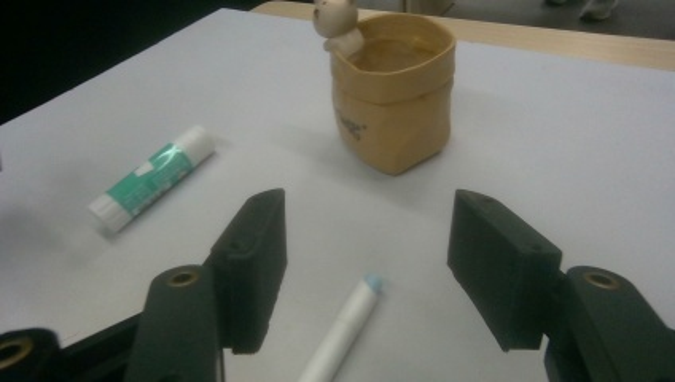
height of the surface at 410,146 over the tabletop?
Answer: It's 1.0 inches up.
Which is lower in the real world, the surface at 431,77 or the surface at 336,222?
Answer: The surface at 336,222 is lower.
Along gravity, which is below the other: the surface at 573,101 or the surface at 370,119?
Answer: It's the surface at 573,101.
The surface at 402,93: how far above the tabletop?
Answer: It's 2.5 inches up.
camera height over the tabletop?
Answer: The camera is at 6.7 inches.
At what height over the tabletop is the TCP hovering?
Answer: I'd estimate 3.2 inches.
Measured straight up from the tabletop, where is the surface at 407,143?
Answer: It's 1.1 inches up.
